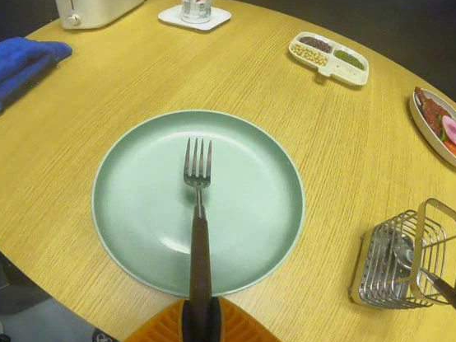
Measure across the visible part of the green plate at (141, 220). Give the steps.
Actual size ≈ 20.7 cm
Edge pixels: (92, 209), (303, 196)
Size in pixels = √((303 − 92)² + (209 − 196)²) = 211 px
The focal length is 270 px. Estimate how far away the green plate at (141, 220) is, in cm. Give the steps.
Depth = focal length × actual size / size in pixels = 270 × 20.7 / 211 = 26.5 cm
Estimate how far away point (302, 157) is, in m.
0.306
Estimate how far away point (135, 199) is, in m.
0.266
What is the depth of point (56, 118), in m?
0.325
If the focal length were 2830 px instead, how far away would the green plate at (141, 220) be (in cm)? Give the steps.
Depth = focal length × actual size / size in pixels = 2830 × 20.7 / 211 = 277.6 cm
